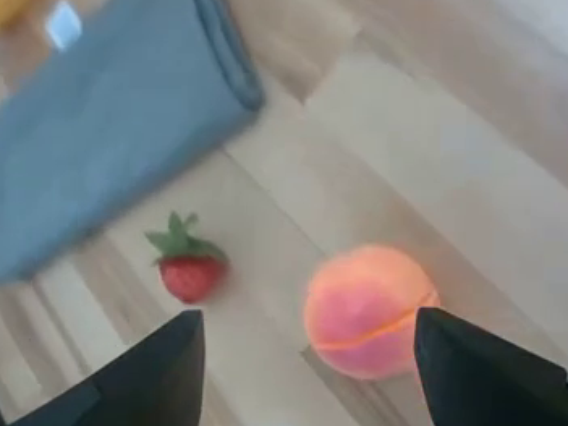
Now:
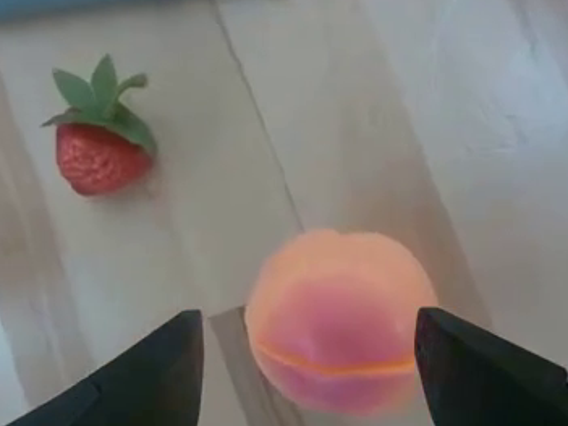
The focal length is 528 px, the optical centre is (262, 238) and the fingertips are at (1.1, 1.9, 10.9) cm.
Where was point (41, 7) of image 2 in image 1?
[126, 200]
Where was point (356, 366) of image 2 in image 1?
[372, 331]
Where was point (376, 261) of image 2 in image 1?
[373, 263]
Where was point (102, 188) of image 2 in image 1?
[199, 293]
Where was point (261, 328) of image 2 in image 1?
[312, 332]
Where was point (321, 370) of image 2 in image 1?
[351, 342]
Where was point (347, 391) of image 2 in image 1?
[371, 350]
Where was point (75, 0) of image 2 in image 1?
[143, 187]
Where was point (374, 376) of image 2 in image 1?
[385, 333]
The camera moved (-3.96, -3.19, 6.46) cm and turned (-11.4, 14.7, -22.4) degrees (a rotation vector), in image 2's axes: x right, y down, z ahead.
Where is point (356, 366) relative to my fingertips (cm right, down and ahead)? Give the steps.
In image 1: (372, 331)
Lens distortion: small
Corrected for the turn = (372, 331) rotated by (11.4, -14.7, 22.4) degrees = (215, 234)
Disparity in x = 215 - 356 = -141 px
Pixels from centre = 215 - 262 = -47 px
Depth = (focal length * move right - pixels from centre * move ahead) / disparity = (528 * (-3.96) - (-47) * 6.46) / (-141) = (-2090.88 - (-303.62)) / (-141) = -1787.26 / (-141) = 12.7 cm
Right of the camera = (x - centre x) * depth / focal length = (356 - 262) * 12.7 / 528 = 2.3 cm
Down from the camera = (y - centre y) * depth / focal length = (366 - 238) * 12.7 / 528 = 3.1 cm
From the fingertips = (right, down, depth) - fingertips = (2.3, 3.1, 12.7) - (1.1, 1.9, 10.9) = (1.2, 1.2, 1.8) cm
Between the fingers? maybe
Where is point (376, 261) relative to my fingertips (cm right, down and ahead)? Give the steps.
In image 1: (373, 263)
Lens distortion: small
Corrected for the turn = (373, 263) rotated by (11.4, -14.7, 22.4) degrees = (242, 174)
Disparity in x = 242 - 376 = -134 px
Pixels from centre = 242 - 262 = -20 px
Depth = (focal length * move right - pixels from centre * move ahead) / disparity = (528 * (-3.96) - (-20) * 6.46) / (-134) = (-2090.88 - (-129.2)) / (-134) = -1961.68 / (-134) = 14.6 cm
Right of the camera = (x - centre x) * depth / focal length = (376 - 262) * 14.6 / 528 = 3.2 cm
Down from the camera = (y - centre y) * depth / focal length = (261 - 238) * 14.6 / 528 = 0.6 cm
From the fingertips = (right, down, depth) - fingertips = (3.2, 0.6, 14.6) - (1.1, 1.9, 10.9) = (2.1, -1.3, 3.7) cm
Between the fingers? no
